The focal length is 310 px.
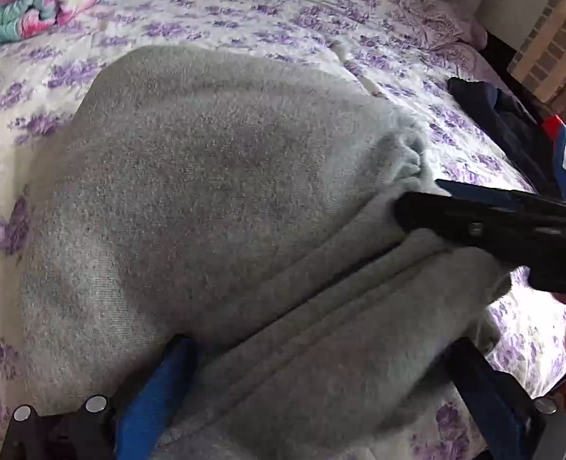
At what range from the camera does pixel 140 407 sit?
68 millimetres

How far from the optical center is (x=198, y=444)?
0.084 m

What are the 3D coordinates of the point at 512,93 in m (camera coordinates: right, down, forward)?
(0.590, -0.387, 0.592)

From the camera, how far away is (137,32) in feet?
1.047

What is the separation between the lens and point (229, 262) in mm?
108

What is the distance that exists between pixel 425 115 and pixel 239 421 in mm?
393

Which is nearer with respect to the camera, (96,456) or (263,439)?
(96,456)

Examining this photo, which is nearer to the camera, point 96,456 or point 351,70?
point 96,456

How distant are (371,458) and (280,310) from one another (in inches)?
3.20

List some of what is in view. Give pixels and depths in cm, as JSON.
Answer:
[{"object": "floral bed cover", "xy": [275, 17], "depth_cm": 47.7}]

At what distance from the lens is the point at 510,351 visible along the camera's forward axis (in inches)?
6.02

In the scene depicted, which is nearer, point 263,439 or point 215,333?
point 263,439

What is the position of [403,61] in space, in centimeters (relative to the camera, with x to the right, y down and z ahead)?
(21.3, -32.3, 48.5)

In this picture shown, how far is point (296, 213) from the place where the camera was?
0.114 meters

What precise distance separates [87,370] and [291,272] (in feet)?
0.281

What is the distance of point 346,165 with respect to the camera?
12.2 centimetres

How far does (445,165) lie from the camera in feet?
0.911

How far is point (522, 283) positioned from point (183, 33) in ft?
1.591
